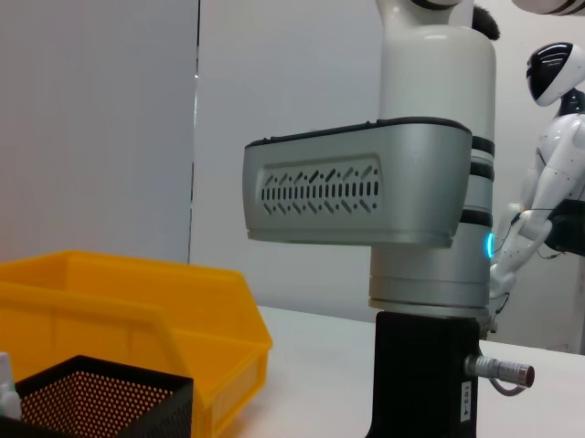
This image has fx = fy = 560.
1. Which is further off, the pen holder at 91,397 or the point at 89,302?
My answer is the point at 89,302.
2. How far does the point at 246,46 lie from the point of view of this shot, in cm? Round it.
83 centimeters, roughly.
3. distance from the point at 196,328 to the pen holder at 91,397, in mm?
~203 millimeters
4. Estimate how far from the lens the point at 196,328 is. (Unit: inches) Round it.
Close to 20 inches.
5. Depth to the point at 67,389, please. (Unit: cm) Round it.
Its depth is about 29 centimeters.
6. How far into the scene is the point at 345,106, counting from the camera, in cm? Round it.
Maybe 81 centimeters.
